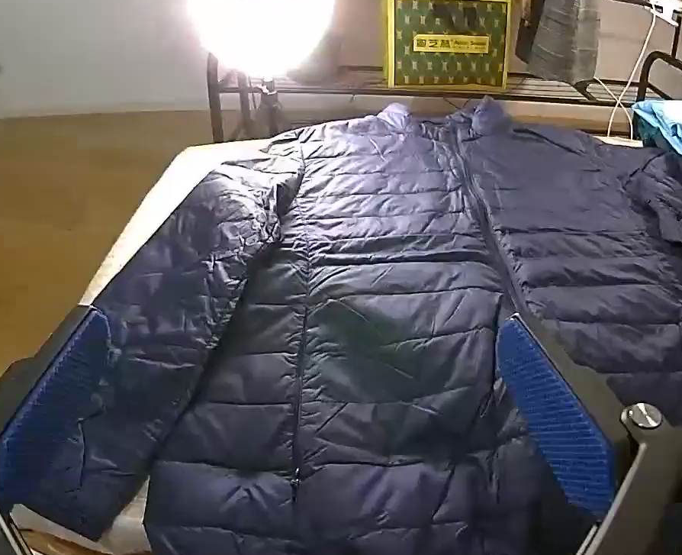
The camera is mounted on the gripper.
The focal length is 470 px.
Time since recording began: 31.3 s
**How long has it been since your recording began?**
It has been 31.3 seconds since the recording began.

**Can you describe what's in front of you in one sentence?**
A dark quilted puffer jacket is spread out on a light surface between my gripper's jaws, with a bright lamp and a green and yellow patterned bag or box behind it.

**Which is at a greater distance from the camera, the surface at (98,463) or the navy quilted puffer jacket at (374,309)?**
The navy quilted puffer jacket at (374,309).

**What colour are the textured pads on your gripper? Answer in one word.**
Blue

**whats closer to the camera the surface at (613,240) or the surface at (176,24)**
The surface at (613,240).

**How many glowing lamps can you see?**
I can see one glowing lamp.

